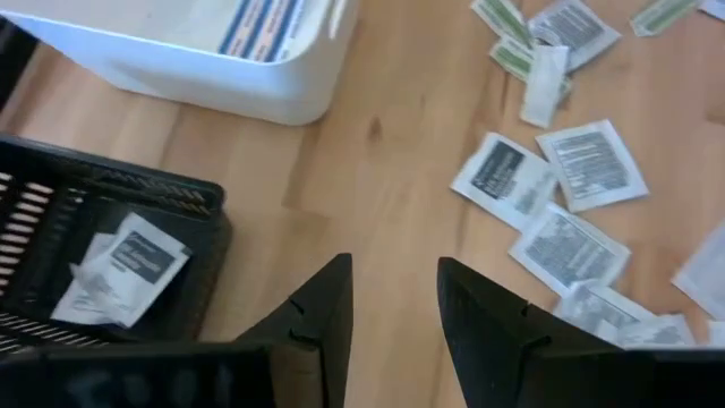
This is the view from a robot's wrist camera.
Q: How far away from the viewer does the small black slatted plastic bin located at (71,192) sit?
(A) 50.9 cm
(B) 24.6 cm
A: (B)
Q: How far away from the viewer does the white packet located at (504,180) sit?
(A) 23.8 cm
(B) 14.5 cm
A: (A)
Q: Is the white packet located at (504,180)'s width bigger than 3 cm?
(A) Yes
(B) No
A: (A)
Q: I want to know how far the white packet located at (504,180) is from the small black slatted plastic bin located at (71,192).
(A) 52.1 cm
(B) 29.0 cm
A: (B)
